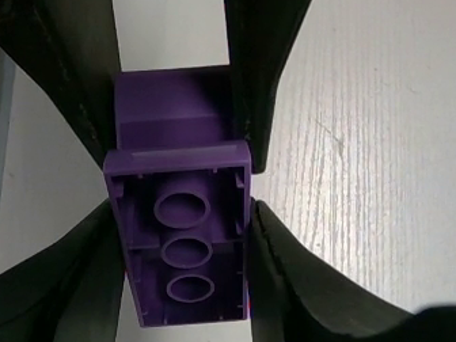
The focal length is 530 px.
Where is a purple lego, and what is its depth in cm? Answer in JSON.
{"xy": [178, 171], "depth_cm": 12.3}
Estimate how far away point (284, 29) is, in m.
0.102
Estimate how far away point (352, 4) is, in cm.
34.8
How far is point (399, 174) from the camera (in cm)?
33.1
